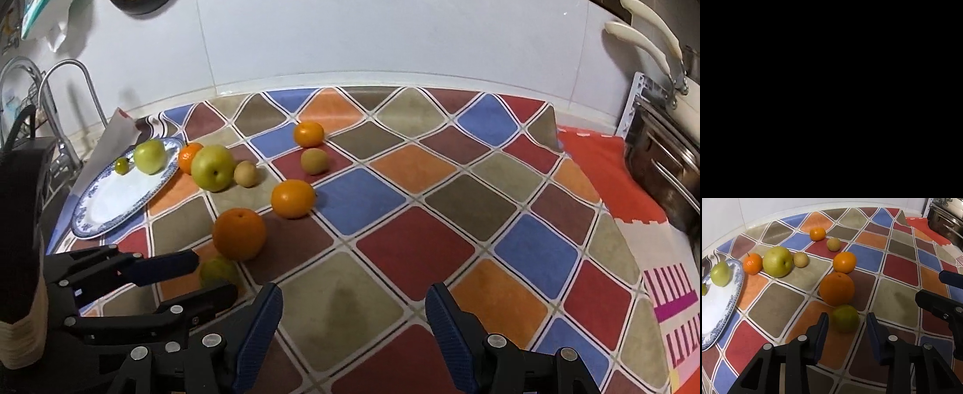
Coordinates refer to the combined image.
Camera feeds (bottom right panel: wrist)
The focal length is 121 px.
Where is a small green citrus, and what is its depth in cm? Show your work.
Location: (846, 318)
Endpoints: (845, 304), (845, 333)
Apparent span = 333 − 304 = 29 px
Actual span ≈ 3.1 cm
Depth = focal length × actual span / apparent span = 121 × 3.1 / 29 = 12.9 cm
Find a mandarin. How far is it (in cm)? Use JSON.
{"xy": [752, 263], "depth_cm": 15.9}
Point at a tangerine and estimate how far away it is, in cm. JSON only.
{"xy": [818, 234], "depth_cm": 23.4}
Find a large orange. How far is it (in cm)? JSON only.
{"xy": [837, 289], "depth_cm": 13.0}
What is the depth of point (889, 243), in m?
0.267
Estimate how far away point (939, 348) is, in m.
0.112
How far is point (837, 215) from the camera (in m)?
0.295
